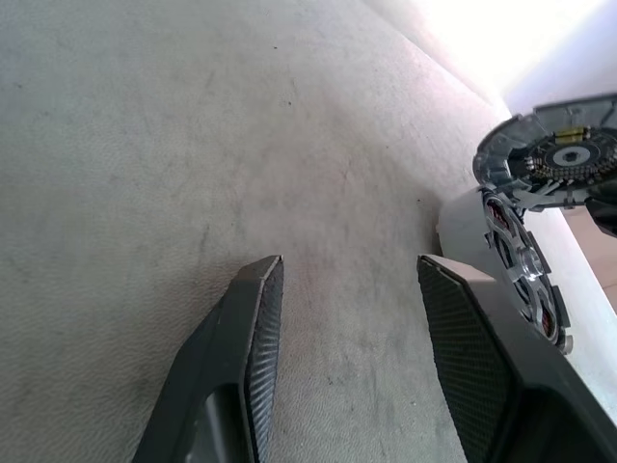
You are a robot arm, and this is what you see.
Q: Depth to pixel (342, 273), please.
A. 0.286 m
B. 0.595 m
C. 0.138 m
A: C
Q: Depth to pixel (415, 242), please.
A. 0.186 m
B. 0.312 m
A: A
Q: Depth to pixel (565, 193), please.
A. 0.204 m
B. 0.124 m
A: A
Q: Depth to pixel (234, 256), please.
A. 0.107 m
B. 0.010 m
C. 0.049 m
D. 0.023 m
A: A
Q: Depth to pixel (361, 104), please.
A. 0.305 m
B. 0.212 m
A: B
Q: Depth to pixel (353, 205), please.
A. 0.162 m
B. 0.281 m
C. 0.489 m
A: A
